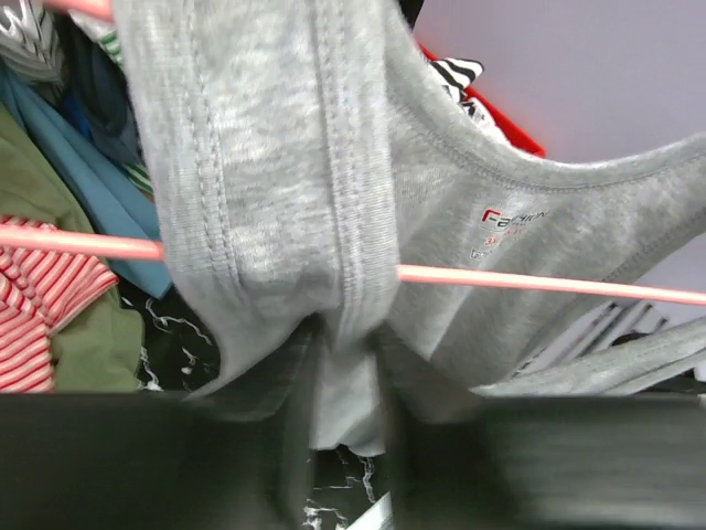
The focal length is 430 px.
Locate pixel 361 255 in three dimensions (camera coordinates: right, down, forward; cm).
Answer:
(0.2, -0.3, 10.7)

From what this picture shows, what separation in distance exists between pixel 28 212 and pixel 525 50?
28.89 inches

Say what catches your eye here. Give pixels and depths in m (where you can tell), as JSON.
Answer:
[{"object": "grey fabric", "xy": [276, 166], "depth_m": 0.097}, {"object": "hanger wire", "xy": [530, 283]}]

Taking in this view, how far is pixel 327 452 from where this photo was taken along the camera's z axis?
15.63 inches

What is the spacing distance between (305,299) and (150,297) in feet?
1.23

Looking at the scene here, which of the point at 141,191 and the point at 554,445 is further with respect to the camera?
the point at 141,191

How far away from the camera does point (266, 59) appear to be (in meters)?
0.09

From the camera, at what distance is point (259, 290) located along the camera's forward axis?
10.9cm

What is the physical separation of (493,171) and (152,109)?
0.11m

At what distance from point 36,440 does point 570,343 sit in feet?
2.15

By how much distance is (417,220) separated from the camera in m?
0.16

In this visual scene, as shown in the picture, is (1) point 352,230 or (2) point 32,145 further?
(2) point 32,145

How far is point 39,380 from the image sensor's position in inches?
11.93

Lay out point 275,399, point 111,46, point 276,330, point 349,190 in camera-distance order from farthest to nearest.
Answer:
point 111,46
point 276,330
point 349,190
point 275,399

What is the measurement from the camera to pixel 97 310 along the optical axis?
0.35 m

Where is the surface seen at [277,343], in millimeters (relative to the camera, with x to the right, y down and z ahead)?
(-24, 23, 132)

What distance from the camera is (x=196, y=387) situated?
1.300 feet

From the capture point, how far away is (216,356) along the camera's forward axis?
1.379 ft
